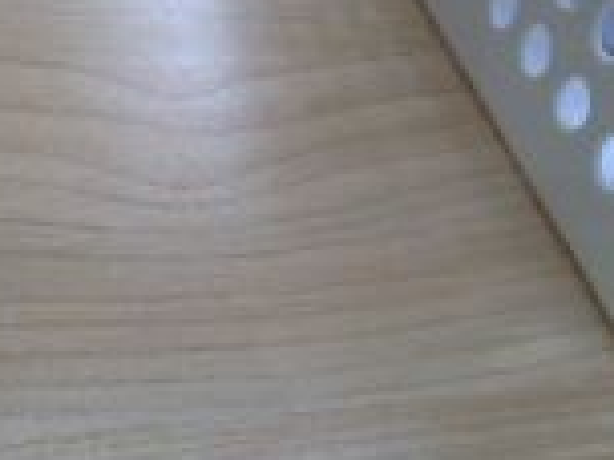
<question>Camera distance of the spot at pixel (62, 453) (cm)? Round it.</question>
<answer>12 centimeters</answer>
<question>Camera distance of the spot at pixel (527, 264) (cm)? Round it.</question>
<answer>17 centimeters</answer>
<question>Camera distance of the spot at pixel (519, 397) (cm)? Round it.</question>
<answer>15 centimeters</answer>
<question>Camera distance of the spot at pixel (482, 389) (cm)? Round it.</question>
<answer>15 centimeters</answer>
